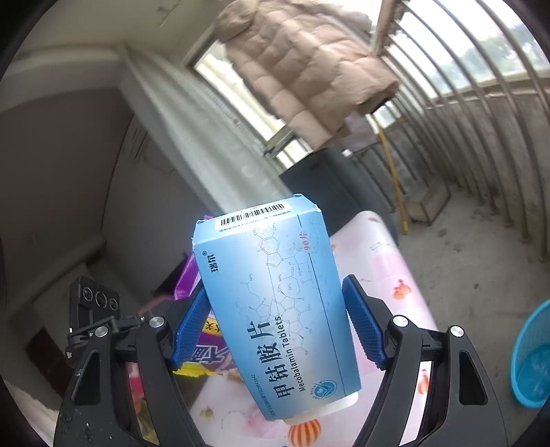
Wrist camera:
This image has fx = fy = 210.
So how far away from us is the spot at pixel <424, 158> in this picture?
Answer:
That's 1.342 meters.
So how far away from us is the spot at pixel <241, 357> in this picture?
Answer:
That's 0.100 meters.
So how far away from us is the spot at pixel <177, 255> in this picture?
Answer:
That's 2.596 meters.
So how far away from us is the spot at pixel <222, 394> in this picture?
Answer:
That's 0.374 meters.
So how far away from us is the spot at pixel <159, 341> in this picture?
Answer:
That's 0.065 meters.
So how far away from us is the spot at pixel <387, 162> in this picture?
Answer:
That's 1.473 meters.
